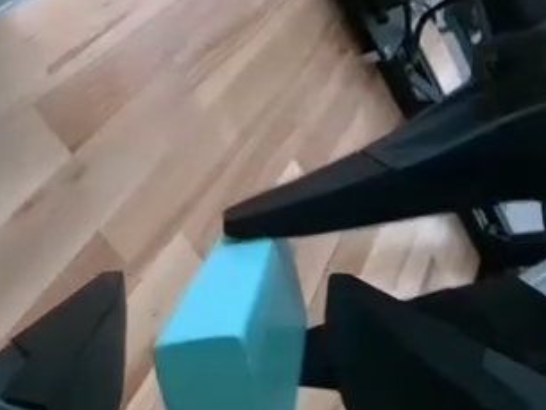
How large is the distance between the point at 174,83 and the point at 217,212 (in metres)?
0.098

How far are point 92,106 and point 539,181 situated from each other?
27.8cm

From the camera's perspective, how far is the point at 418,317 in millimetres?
90

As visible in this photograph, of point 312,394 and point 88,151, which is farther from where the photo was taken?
point 312,394

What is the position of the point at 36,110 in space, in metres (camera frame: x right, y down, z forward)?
(-0.137, -0.055, 0.321)

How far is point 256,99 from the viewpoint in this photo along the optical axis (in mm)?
479

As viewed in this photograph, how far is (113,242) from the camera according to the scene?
34.8 centimetres

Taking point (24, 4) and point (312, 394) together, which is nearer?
point (24, 4)

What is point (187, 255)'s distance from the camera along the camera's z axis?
0.393 m

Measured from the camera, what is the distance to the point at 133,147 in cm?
37.2

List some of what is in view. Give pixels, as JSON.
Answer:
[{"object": "light blue block", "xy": [231, 367]}]

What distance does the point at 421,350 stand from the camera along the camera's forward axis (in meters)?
0.078

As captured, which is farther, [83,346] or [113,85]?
[113,85]

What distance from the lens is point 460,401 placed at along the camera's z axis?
68mm

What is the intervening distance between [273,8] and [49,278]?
323 millimetres

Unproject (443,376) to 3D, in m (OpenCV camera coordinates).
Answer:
(0.020, 0.020, 0.071)

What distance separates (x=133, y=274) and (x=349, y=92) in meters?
0.327

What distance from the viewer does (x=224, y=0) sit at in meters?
0.469
